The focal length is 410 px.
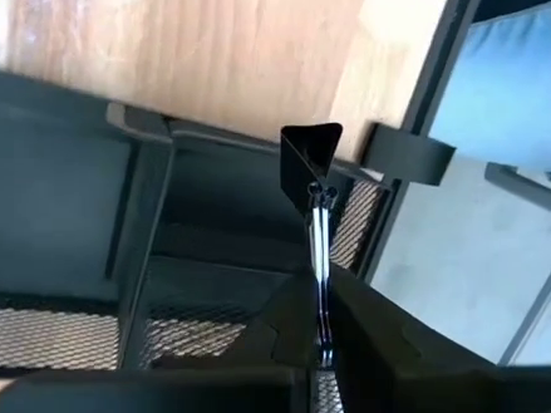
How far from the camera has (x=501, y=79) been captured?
489mm

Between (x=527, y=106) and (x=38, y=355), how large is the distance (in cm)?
56.8

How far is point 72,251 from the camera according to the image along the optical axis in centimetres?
17.6

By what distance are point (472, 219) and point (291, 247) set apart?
1.331m

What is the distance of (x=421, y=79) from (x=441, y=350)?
0.568ft

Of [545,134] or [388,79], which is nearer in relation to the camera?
[388,79]

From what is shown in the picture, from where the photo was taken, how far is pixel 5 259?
0.167 m

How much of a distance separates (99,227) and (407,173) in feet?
0.501

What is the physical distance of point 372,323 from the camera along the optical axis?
0.072 m

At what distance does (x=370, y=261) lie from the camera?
23.0cm

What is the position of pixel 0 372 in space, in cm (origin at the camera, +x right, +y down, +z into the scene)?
(-12.6, 7.6, 18.5)

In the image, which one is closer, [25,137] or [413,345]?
[413,345]

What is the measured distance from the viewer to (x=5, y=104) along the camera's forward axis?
0.480 ft

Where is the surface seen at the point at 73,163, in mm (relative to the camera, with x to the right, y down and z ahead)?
(-80, -17, 161)

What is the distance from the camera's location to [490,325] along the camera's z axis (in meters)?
1.668

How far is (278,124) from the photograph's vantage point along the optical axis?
189 millimetres

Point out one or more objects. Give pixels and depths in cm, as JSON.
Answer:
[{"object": "organizer", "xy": [11, 234], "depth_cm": 16.4}]

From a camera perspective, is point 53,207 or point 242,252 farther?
point 242,252
